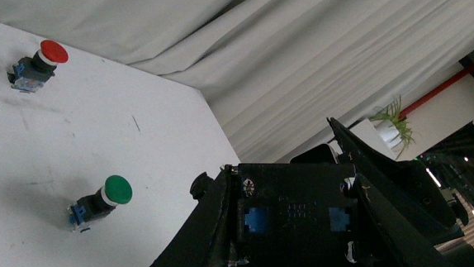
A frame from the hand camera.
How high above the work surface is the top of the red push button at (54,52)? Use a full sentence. The top of the red push button at (54,52) is 76 mm above the work surface.
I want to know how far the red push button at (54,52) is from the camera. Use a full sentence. The distance from the camera to the red push button at (54,52) is 439 mm.
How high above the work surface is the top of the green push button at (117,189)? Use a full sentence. Measured up from the work surface, the highest point of the green push button at (117,189) is at 75 mm.
